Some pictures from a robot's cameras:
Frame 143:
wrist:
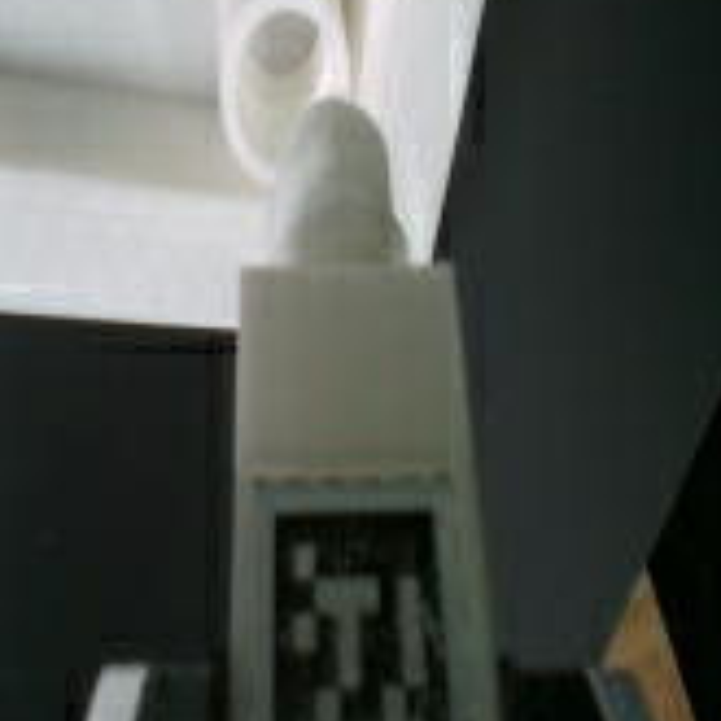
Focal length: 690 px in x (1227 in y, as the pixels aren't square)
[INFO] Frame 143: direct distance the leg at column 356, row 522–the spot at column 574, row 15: 16.0 centimetres
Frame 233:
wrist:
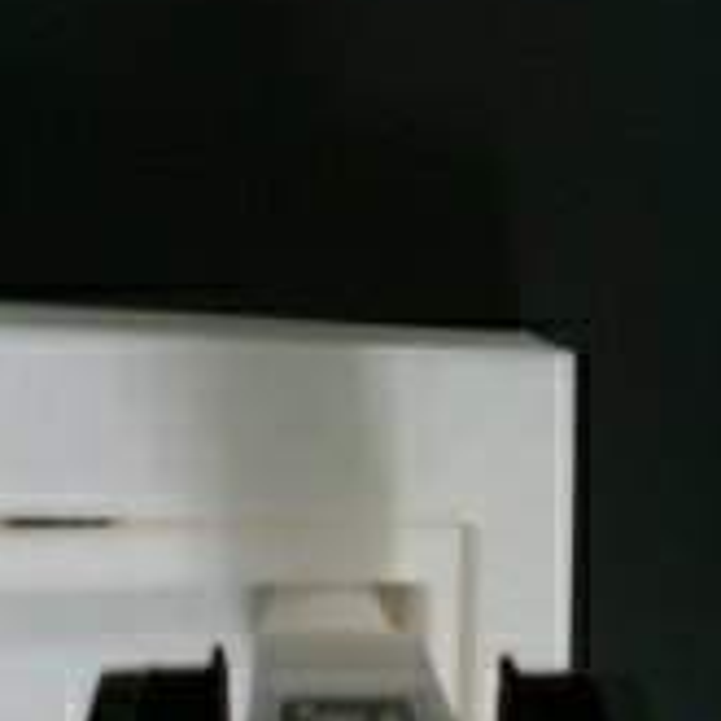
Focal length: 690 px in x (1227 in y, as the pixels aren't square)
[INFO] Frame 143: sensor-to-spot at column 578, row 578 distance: 32.5 centimetres
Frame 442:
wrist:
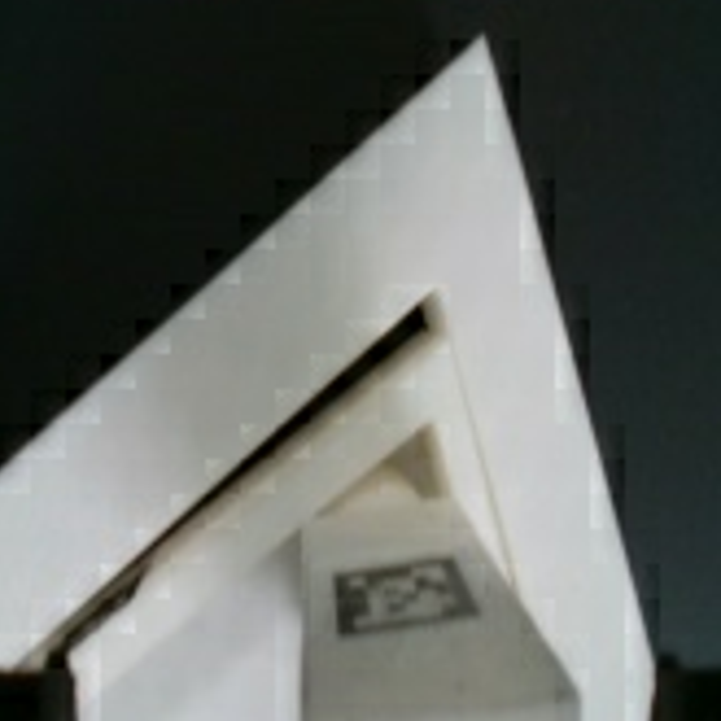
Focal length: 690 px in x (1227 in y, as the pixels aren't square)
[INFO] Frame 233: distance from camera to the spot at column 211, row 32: 15.4 centimetres
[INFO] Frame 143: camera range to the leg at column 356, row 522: 7.8 centimetres
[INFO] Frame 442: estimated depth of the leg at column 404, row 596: 11.2 centimetres
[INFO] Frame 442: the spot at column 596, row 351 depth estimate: 16.7 centimetres
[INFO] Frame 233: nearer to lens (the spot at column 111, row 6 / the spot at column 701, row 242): the spot at column 111, row 6
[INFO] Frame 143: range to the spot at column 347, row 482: 8.0 centimetres
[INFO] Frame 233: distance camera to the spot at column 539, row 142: 16.8 centimetres
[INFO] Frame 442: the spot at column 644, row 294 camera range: 16.7 centimetres
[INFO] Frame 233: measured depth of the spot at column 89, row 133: 15.0 centimetres
